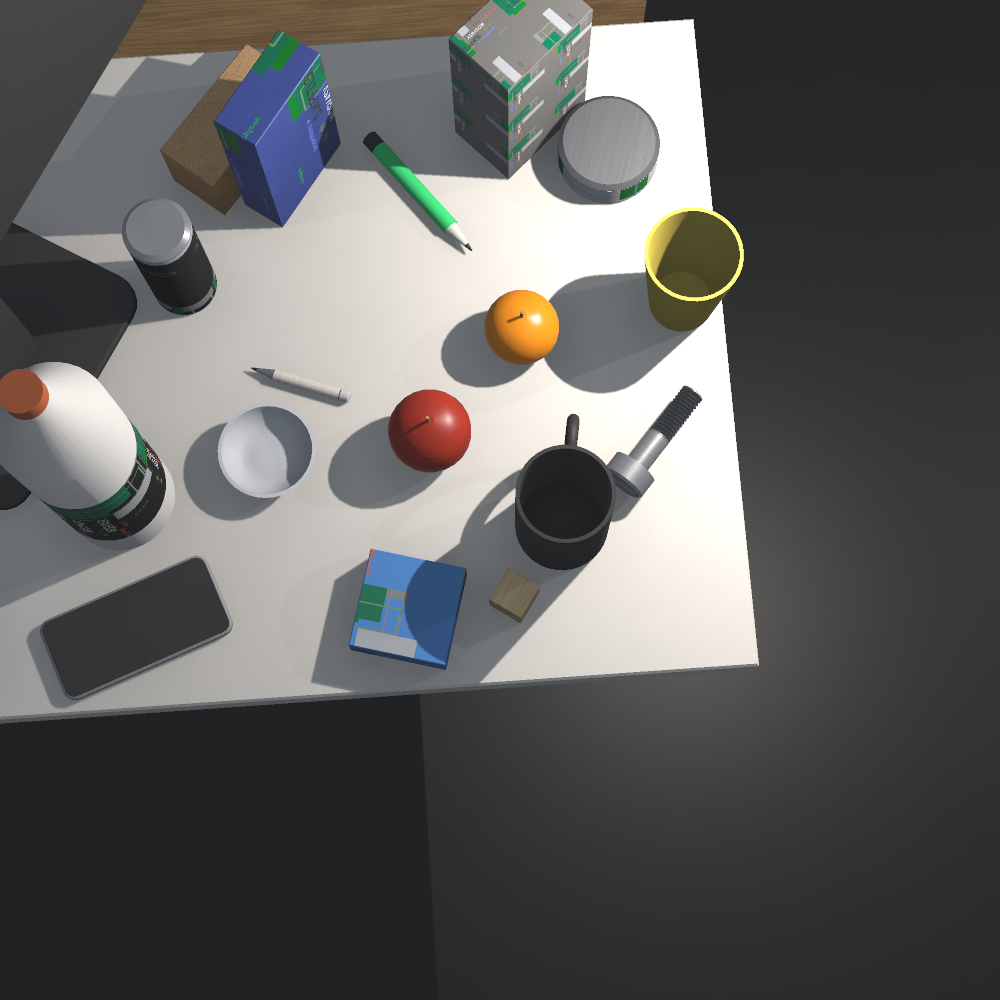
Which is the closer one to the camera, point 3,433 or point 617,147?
point 3,433

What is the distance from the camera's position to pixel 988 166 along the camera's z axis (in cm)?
246.0

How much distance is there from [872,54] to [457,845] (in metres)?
1.21

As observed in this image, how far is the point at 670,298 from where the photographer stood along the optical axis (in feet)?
4.61

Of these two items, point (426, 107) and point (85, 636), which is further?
point (426, 107)

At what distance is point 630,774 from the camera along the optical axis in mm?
2283

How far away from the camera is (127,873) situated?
7.415 ft

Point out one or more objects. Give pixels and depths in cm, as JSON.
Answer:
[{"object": "can", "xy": [608, 149], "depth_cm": 150.2}, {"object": "bolt", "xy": [652, 445], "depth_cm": 145.2}]

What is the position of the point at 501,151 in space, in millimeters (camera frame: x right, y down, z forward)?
(1, -287, 1490)

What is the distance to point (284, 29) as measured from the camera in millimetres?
2027

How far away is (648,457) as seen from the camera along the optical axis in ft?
4.76

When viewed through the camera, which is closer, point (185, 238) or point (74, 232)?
point (185, 238)

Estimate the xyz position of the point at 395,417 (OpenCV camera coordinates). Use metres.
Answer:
(-0.083, -0.065, 1.437)

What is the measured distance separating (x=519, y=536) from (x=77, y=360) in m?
0.40

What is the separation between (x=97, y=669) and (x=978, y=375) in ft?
4.54

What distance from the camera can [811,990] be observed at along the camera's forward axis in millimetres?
2223

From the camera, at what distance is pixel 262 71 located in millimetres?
1376

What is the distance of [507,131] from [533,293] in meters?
0.13
